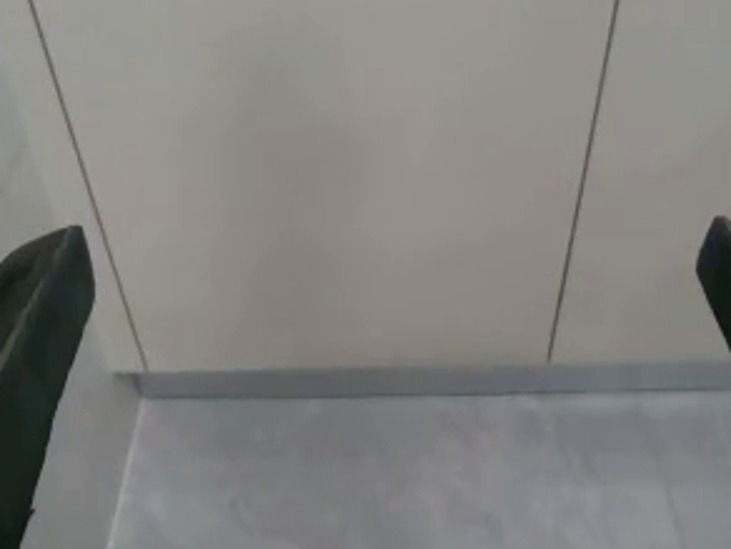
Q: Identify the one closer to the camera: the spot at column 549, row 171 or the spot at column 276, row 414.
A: The spot at column 549, row 171 is nearer the lens.
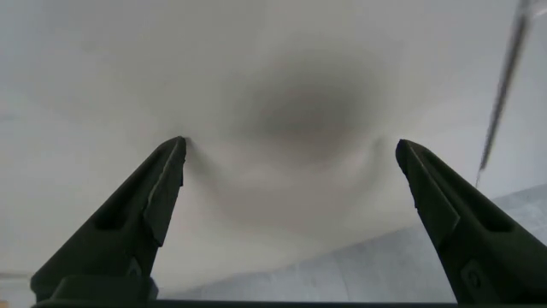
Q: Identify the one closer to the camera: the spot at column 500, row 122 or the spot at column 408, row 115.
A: The spot at column 408, row 115 is nearer the lens.
